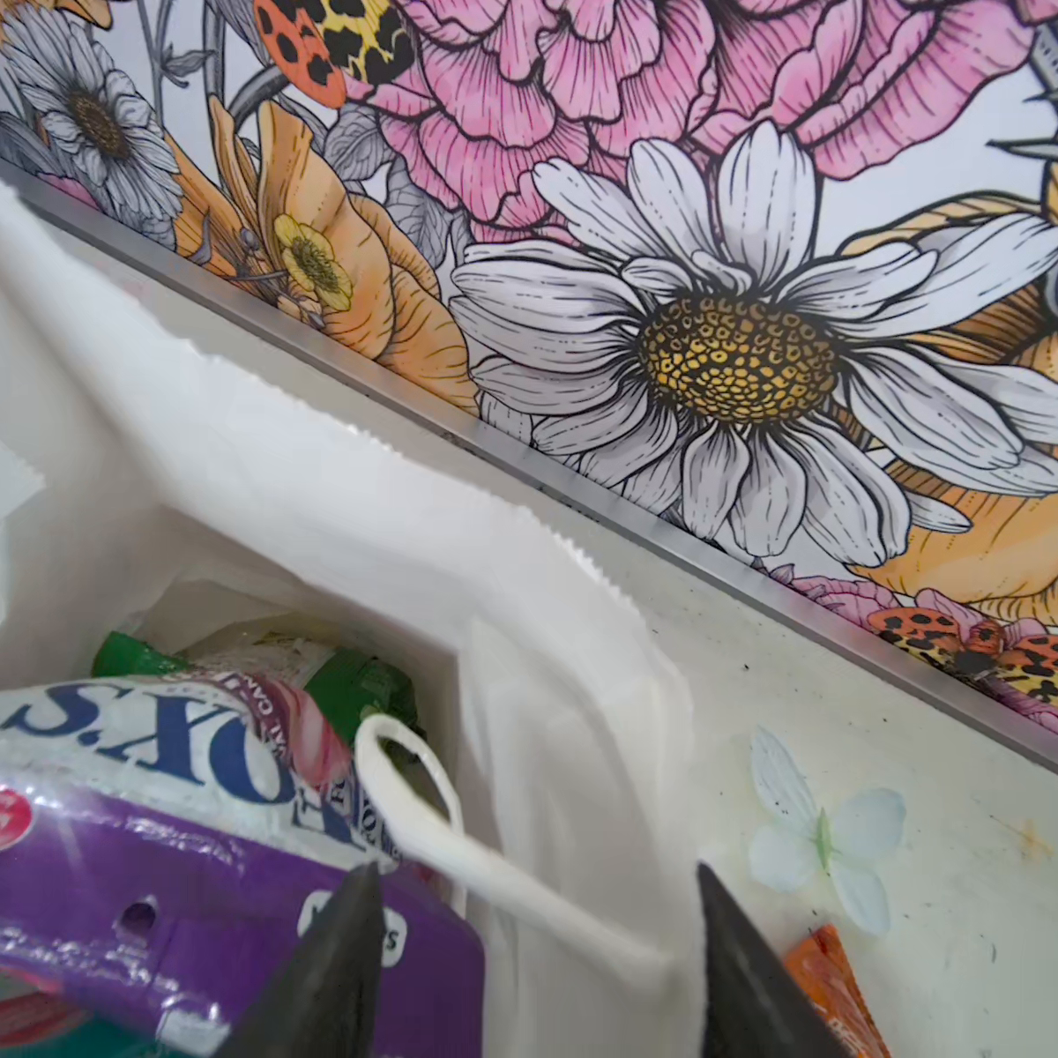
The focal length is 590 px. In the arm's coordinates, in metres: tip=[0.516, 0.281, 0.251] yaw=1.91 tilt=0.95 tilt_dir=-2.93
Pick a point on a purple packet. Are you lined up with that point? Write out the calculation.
Purple packet: at (79, 831)
Spot straight below the gripper: (440, 893)
Error right in the image ≈ -0.078 m
Error up in the image ≈ 0.011 m
Image right, in the arm's axes = (cos(yaw), sin(yaw)) = (cos(1.91), sin(1.91)) = (-0.333, 0.943)
Image up, in the arm's axes = (-sin(yaw), cos(yaw)) = (-0.943, -0.333)
Move = error right · image right + error up · image up = -0.078 · (-0.333, 0.943) + 0.011 · (-0.943, -0.333) = (0.016, -0.077) m
New position = tip + move = (0.516, 0.281) + (0.016, -0.077) = (0.532, 0.204) m
Length of the move = √(0.016² + (-0.077)²) = 0.079 m
Lined up (within 0.02 m)? 0.079 ≥ 0.02, so no
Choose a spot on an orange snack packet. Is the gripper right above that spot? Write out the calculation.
Orange snack packet: at (820, 967)
Spot straight below the gripper: (440, 893)
Error right in the image ≈ 0.202 m
Error up in the image ≈ -0.033 m
Image right, in the arm's axes = (cos(yaw), sin(yaw)) = (cos(1.91), sin(1.91)) = (-0.333, 0.943)
Image up, in the arm's axes = (-sin(yaw), cos(yaw)) = (-0.943, -0.333)
Move = error right · image right + error up · image up = 0.202 · (-0.333, 0.943) + (-0.033) · (-0.943, -0.333) = (-0.036, 0.201) m
New position = tip + move = (0.516, 0.281) + (-0.036, 0.201) = (0.480, 0.482) m
Length of the move = √((-0.036)² + 0.201²) = 0.204 m
Lined up (within 0.02 m)? 0.204 ≥ 0.02, so no
